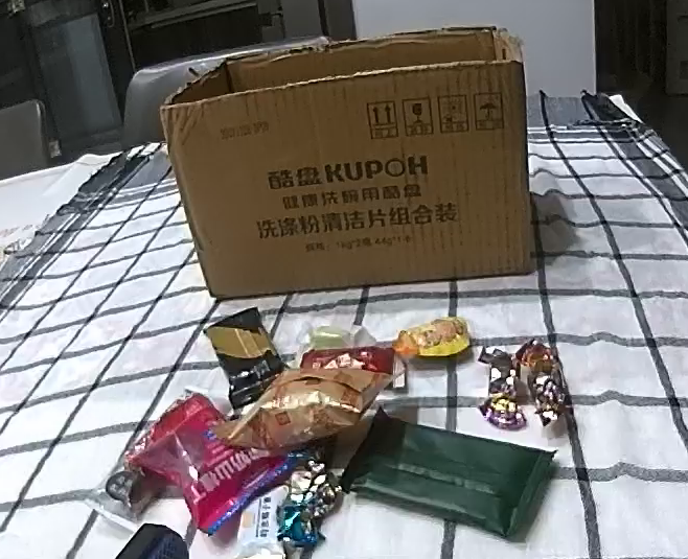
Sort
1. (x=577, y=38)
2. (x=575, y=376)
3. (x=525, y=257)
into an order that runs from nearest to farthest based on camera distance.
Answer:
(x=575, y=376), (x=525, y=257), (x=577, y=38)

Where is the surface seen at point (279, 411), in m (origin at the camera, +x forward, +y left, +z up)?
(0.293, 0.030, -0.060)

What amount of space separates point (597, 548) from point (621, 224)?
12.23 inches

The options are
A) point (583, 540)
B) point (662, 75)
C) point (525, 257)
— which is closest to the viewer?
point (583, 540)

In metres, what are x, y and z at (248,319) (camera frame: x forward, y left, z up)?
(0.431, 0.065, -0.026)

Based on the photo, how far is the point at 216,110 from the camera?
39.8 centimetres

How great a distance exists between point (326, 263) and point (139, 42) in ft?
12.06

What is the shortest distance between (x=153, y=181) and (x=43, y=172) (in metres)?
0.33

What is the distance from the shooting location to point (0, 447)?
37.6 centimetres

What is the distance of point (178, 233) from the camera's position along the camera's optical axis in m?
0.62

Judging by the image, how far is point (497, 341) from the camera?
0.38 m

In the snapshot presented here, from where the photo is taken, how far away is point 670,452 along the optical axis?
27.2 cm

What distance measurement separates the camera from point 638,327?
1.186 feet

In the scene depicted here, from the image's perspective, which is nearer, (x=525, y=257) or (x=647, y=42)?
(x=525, y=257)

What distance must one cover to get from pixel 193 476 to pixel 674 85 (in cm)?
372.0

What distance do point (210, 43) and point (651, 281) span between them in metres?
3.58

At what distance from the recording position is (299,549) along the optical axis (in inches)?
10.66

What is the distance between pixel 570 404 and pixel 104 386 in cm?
29.7

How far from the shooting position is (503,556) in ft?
0.81

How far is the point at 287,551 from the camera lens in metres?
0.27

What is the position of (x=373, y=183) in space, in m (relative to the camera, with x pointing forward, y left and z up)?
(0.411, -0.018, 0.062)

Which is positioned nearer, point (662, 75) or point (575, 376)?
point (575, 376)

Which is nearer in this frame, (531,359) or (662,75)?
(531,359)
